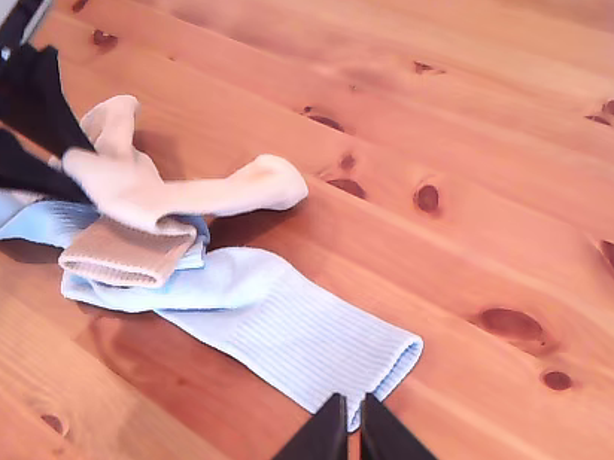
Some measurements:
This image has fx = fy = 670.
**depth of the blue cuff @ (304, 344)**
Roughly 378 mm from the viewpoint.

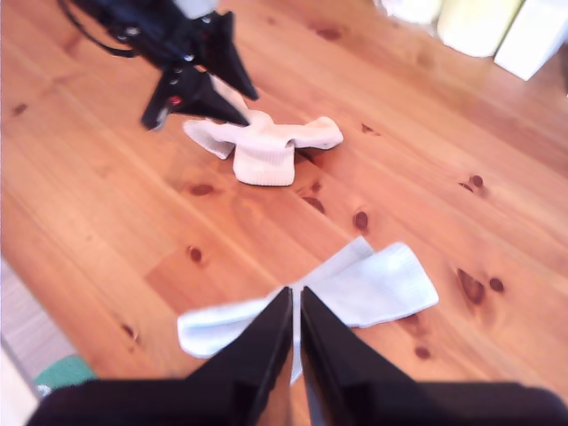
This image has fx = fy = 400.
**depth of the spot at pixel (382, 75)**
Roughly 562 mm from the viewpoint.

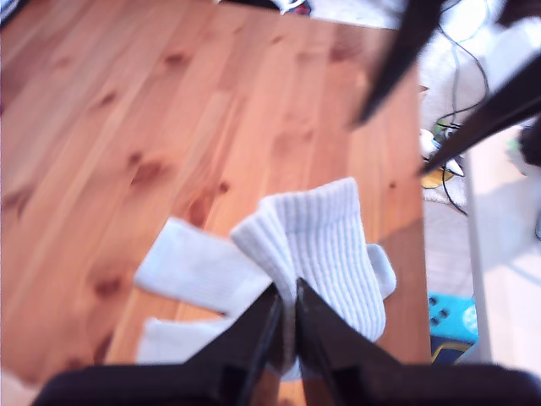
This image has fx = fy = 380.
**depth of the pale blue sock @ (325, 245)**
Roughly 143 mm from the viewpoint.

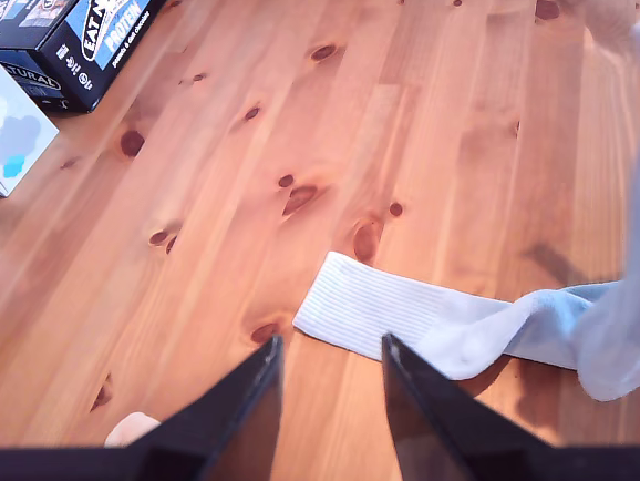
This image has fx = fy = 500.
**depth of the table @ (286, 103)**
Roughly 521 mm from the viewpoint.

